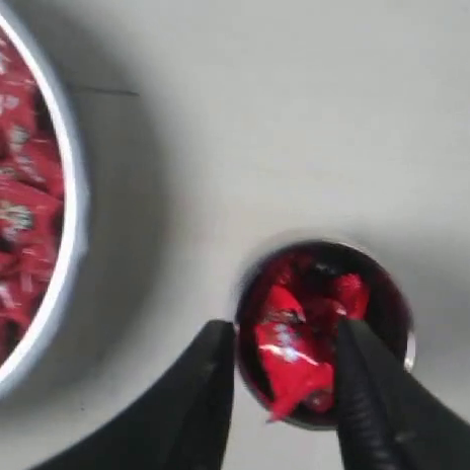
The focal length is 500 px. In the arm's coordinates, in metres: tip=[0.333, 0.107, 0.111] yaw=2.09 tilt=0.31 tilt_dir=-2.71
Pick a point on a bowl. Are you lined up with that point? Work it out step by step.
Bowl: pixel (13, 370)
Where the gripper would land: (279, 305)
Gap right in the picture ≈ -0.110 m
Gap up in the picture ≈ -0.037 m
Picture right, in the arm's axes = (cos(yaw), sin(yaw)) = (cos(2.09), sin(2.09)) = (-0.496, 0.868)
Picture up, in the arm's axes = (-sin(yaw), cos(yaw)) = (-0.868, -0.496)
Move = gap right × picture right + gap up × picture up = -0.110 × (-0.496, 0.868) + (-0.037) × (-0.868, -0.496) = (0.087, -0.077) m
Goal = tip + move = (0.333, 0.107) + (0.087, -0.077) = (0.420, 0.030) m
Length of the move = √(0.087² + (-0.077)²) = 0.116 m
Lined up (within 0.02 m)? 0.116 ≥ 0.02, so no
